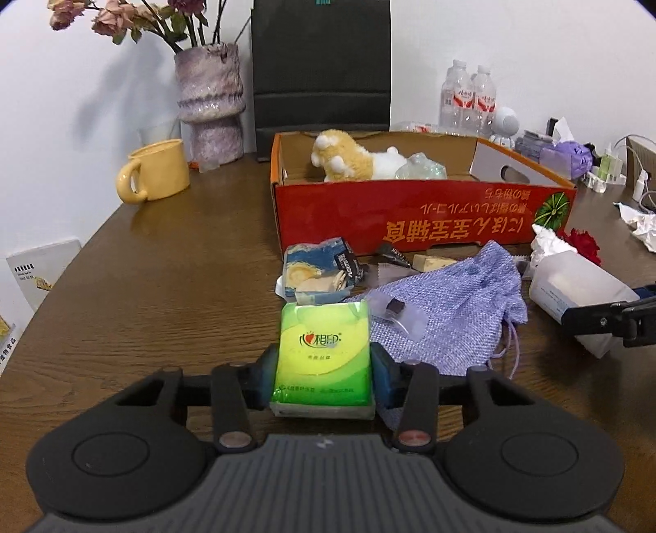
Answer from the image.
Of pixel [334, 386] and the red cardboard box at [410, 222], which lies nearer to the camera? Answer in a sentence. That would be pixel [334, 386].
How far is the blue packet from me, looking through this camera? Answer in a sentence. It's 211 mm away.
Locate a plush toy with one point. [348, 160]
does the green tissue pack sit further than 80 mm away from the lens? yes
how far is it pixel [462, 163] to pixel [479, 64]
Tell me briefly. Roughly 381 mm.
